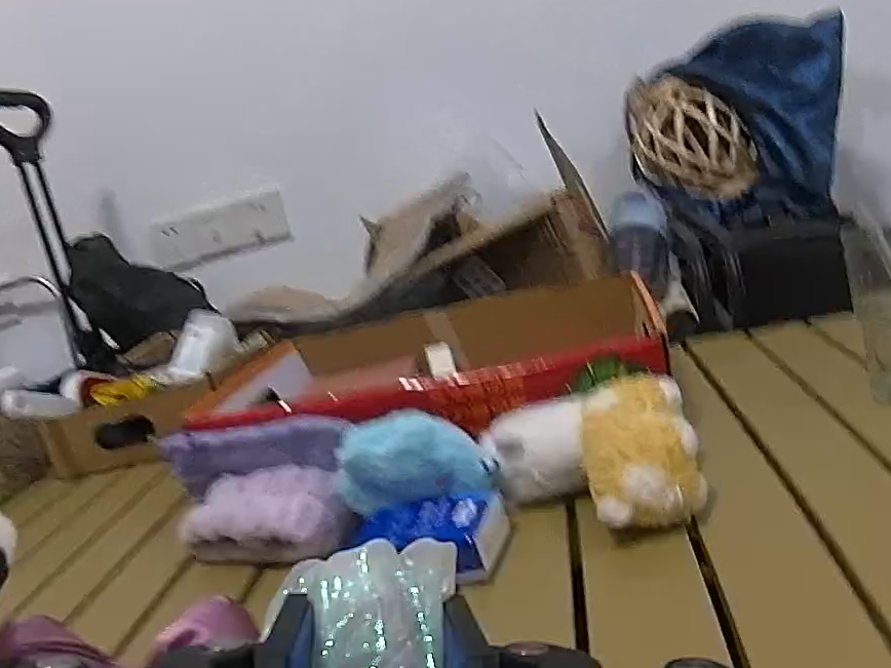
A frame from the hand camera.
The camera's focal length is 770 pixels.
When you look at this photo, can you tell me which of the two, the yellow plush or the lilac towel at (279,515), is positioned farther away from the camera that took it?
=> The lilac towel
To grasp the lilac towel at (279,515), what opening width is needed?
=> Approx. 5.5 cm
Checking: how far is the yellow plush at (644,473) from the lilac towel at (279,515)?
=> Approx. 19.3 cm
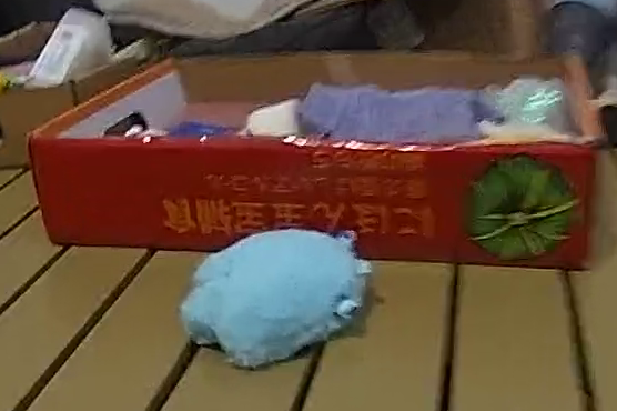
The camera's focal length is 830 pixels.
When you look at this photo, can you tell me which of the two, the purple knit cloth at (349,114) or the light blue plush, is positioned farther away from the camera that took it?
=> The purple knit cloth
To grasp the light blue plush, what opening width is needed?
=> Approx. 8.6 cm
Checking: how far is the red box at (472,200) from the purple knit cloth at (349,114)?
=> Approx. 14.8 cm
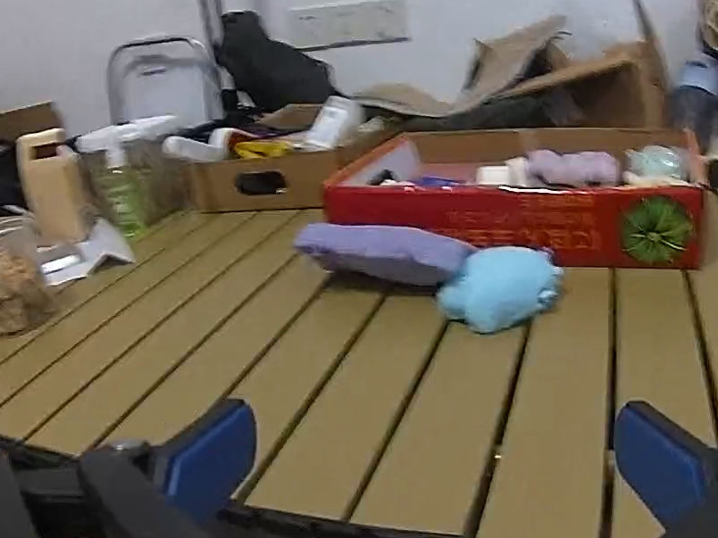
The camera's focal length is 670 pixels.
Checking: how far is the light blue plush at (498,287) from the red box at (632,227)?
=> Approx. 12.8 cm
